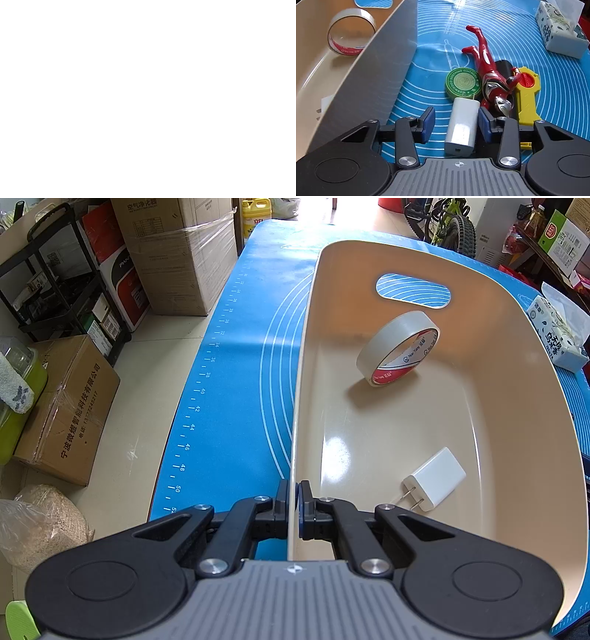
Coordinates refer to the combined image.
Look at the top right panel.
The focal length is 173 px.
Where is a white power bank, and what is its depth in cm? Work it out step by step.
Pixel: (462, 125)
Endpoints: (448, 124), (476, 130)
Apparent size = √((476 − 448)² + (130 − 124)²) = 29 px
Actual size ≈ 2.6 cm
Depth = focal length × actual size / apparent size = 173 × 2.6 / 29 = 15.5 cm
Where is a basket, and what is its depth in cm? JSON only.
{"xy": [386, 57], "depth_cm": 14.8}
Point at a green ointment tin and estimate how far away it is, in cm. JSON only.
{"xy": [464, 83], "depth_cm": 21.7}
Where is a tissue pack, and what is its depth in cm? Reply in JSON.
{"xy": [560, 30], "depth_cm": 27.1}
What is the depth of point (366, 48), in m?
0.105
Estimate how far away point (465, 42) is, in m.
0.299
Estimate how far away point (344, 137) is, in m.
0.068
